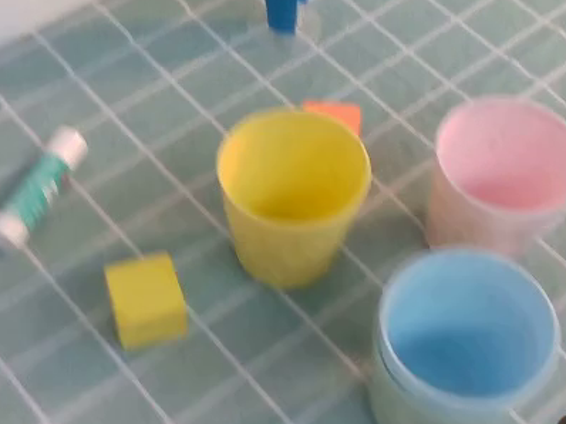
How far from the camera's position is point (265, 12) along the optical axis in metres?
0.616

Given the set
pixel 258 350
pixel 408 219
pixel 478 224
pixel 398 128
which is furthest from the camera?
pixel 398 128

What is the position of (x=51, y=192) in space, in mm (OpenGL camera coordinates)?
(-135, 11, -513)

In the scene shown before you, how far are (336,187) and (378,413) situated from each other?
0.406ft

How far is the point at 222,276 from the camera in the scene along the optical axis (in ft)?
1.623

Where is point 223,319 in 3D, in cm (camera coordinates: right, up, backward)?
(-3.3, -6.0, -48.0)

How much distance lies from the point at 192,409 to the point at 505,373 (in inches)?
6.33

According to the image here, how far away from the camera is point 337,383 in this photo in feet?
1.511

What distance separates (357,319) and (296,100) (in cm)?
16.4

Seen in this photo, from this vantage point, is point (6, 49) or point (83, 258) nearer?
point (83, 258)

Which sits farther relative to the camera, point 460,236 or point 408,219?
point 408,219

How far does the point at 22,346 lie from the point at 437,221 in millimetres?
235

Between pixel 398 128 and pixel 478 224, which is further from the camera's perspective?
pixel 398 128

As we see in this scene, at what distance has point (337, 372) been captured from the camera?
0.464 metres

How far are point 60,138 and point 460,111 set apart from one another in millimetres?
235

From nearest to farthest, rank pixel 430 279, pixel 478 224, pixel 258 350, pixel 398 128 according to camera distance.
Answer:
pixel 430 279 → pixel 478 224 → pixel 258 350 → pixel 398 128

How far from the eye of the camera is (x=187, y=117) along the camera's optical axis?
560 millimetres

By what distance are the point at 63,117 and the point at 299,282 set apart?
19.2cm

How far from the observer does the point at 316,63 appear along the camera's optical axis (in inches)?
23.27

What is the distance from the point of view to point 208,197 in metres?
0.526

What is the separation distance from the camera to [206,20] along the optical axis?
60.9 cm

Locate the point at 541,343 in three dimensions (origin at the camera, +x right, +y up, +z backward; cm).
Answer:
(11.4, -5.8, -37.9)

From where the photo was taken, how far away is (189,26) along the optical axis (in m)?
0.606
